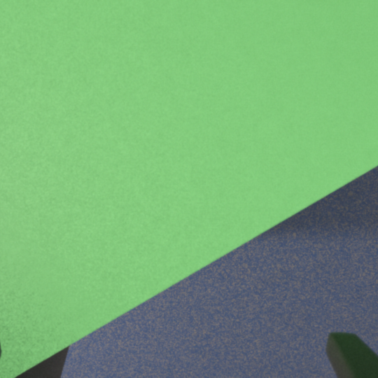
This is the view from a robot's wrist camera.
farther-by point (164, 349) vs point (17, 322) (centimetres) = 90
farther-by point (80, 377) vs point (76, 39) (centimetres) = 99
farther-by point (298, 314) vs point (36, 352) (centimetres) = 86
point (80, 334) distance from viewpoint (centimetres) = 26
